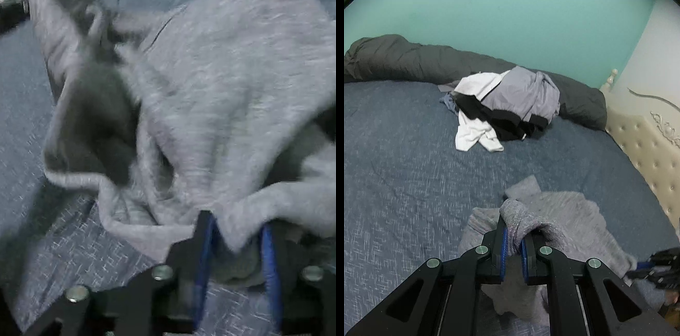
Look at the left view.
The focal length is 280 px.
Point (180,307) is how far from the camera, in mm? Estimated at 73 mm.
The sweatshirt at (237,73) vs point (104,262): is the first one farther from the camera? Nope.
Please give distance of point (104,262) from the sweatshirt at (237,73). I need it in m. roughly 0.225 m
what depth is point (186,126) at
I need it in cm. Approximately 15.1 cm.
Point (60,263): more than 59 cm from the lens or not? Nope.
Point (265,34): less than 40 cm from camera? Yep.
